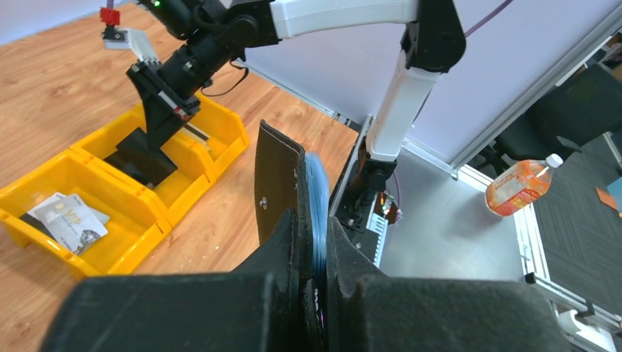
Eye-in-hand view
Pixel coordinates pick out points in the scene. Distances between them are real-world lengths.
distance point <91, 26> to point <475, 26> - 33.7 inches
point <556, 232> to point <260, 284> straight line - 125.1 inches
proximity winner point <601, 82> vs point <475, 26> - point <475, 26>
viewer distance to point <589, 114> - 79.1 inches
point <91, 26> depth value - 28.5 inches
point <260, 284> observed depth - 1.5 inches
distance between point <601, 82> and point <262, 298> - 110.7 inches
